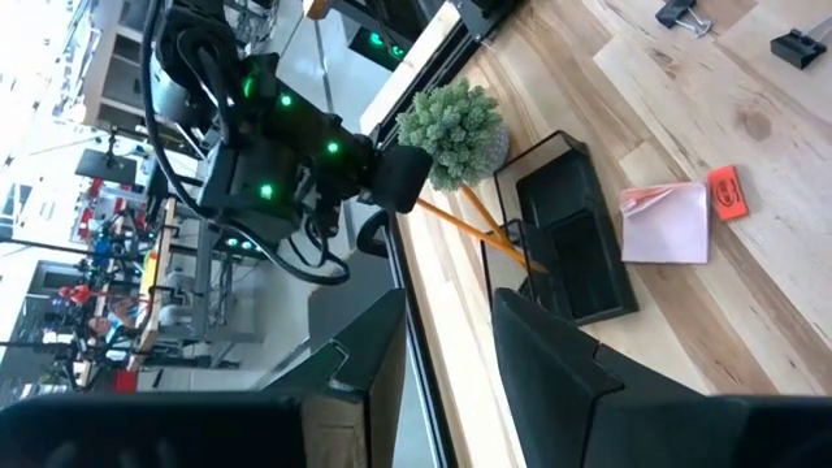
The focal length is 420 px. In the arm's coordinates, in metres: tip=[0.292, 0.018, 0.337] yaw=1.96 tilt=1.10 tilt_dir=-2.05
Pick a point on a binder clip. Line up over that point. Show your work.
Binder clip: pixel (796, 47)
Spot straight below the gripper: (811, 377)
Gap right in the image ≈ 0.068 m (as if seen from straight overhead; perspective puts the point's pixel left of the landing spot)
Gap up in the image ≈ 0.260 m
Image right, in the arm's axes = (cos(yaw), sin(yaw)) = (cos(1.96), sin(1.96)) = (-0.379, 0.925)
Image up, in the arm's axes = (-sin(yaw), cos(yaw)) = (-0.925, -0.379)
Move = gap right · image right + gap up · image up = 0.068 · (-0.379, 0.925) + 0.260 · (-0.925, -0.379) = (-0.266, -0.036) m
New position = tip + move = (0.292, 0.018) + (-0.266, -0.036) = (0.026, -0.018) m
Distance to move = √((-0.266)² + (-0.036)²) = 0.268 m
Lined up to begin with (within 0.02 m)? 0.268 ≥ 0.02, so no
